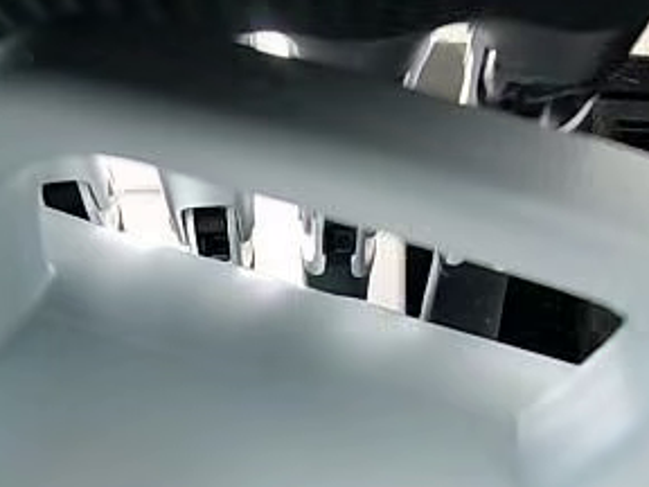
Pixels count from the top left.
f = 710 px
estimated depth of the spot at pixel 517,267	6.7cm.
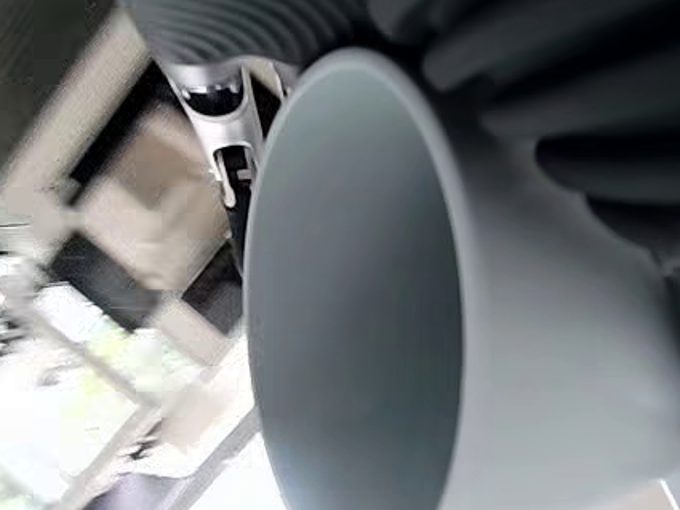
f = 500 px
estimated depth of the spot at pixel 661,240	5.6cm.
